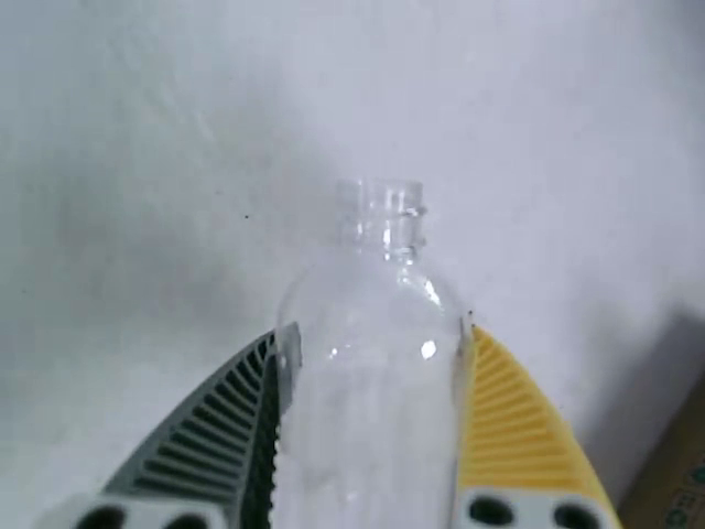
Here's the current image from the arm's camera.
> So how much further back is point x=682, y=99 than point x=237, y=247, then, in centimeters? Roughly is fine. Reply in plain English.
That's about 9 cm.
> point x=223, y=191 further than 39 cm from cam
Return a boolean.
false
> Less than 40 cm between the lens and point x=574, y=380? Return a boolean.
true
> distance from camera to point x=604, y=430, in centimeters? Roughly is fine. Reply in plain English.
Its depth is about 20 cm.
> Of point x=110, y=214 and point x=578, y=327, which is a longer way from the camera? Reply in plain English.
Point x=578, y=327 is the farther one.
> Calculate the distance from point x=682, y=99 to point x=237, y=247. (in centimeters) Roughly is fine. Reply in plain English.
Somewhere around 23 cm.
